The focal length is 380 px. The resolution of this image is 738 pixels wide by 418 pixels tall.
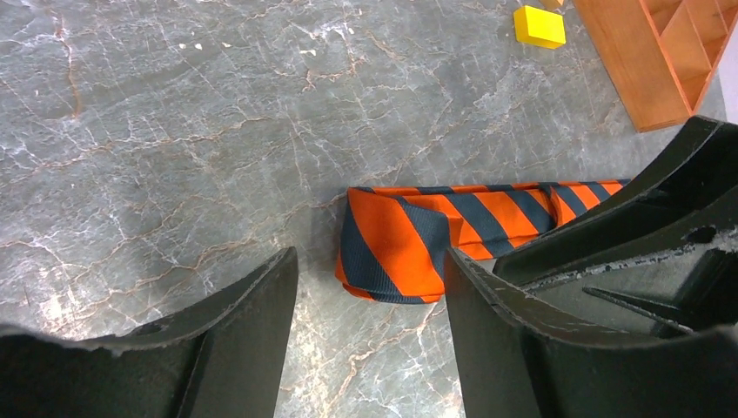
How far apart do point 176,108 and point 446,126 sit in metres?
0.167

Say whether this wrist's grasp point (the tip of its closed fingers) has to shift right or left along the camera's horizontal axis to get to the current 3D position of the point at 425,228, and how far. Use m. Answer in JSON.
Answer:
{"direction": "right", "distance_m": 0.026}

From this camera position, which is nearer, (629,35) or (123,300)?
(123,300)

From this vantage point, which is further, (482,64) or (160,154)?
(482,64)

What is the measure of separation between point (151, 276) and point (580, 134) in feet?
1.162

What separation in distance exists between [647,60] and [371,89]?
29.1 cm

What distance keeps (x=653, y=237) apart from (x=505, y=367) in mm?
112

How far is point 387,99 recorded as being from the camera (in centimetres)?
23.7

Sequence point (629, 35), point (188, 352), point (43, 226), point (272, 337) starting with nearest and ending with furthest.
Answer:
point (188, 352), point (272, 337), point (43, 226), point (629, 35)

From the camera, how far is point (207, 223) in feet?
0.585

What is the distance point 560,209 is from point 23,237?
0.318m

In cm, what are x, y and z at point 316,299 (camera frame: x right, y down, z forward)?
(-3.2, 4.8, 20.3)

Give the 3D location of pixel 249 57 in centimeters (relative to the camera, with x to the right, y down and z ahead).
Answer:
(-6.5, -7.9, 19.5)

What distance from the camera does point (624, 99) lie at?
0.387m

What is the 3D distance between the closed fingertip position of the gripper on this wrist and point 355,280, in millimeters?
37

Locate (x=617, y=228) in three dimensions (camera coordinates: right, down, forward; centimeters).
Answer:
(11.7, 0.9, 18.0)

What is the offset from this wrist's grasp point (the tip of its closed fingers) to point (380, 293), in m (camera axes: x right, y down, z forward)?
(0.005, 0.021, 0.031)

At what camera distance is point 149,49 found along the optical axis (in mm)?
171

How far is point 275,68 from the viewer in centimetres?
20.1

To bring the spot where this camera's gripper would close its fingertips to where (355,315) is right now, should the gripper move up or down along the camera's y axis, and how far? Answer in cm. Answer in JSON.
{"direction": "down", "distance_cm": 4.1}

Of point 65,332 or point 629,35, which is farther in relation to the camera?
point 629,35

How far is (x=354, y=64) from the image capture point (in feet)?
0.744

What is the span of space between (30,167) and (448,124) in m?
0.224

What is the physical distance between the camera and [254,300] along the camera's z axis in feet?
0.311

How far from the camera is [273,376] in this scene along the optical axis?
11.2 centimetres

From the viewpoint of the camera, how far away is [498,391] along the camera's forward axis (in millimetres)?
85

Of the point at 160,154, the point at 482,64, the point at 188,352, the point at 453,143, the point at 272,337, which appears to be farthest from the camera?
the point at 482,64
